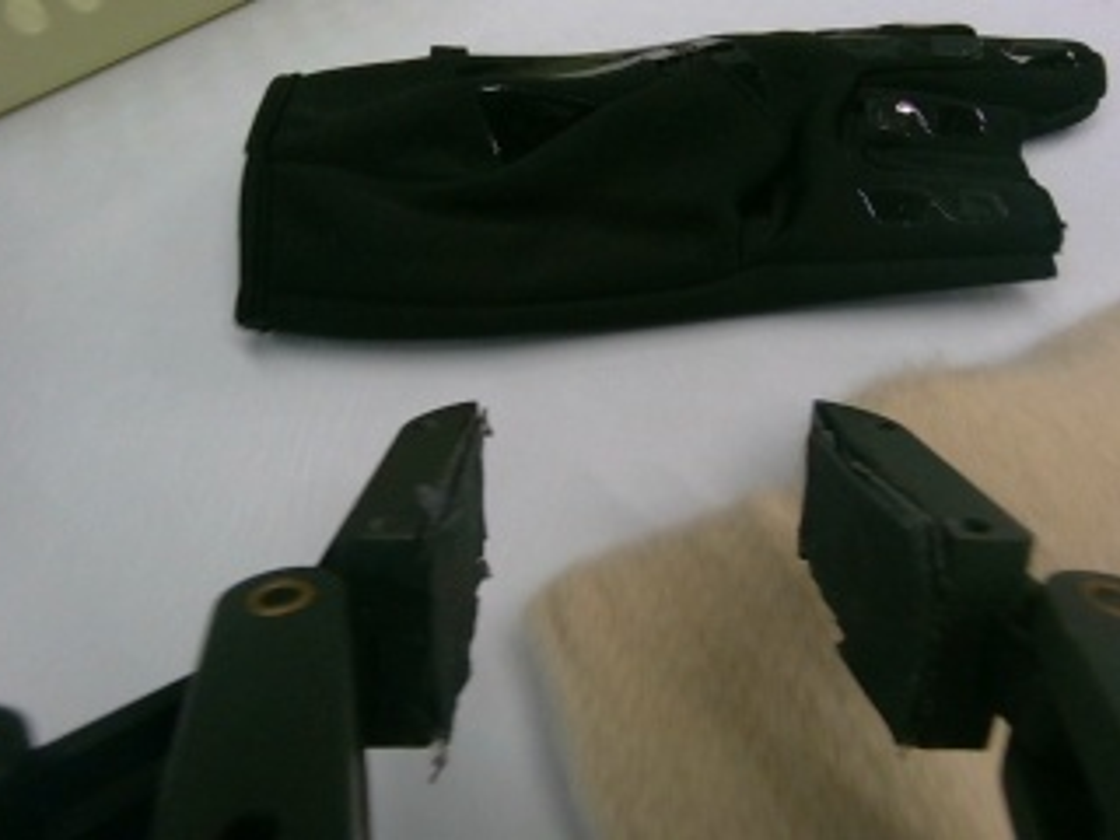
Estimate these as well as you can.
(1) To drag the black fabric glove toward the centre of the photo, which way should it be pulled, left or right?
a: left
b: right
Solution: a: left
(2) Which side edge, right or left, would the black fabric glove leave the frame through if it took the shortest horizontal path out?
a: left
b: right
Solution: b: right
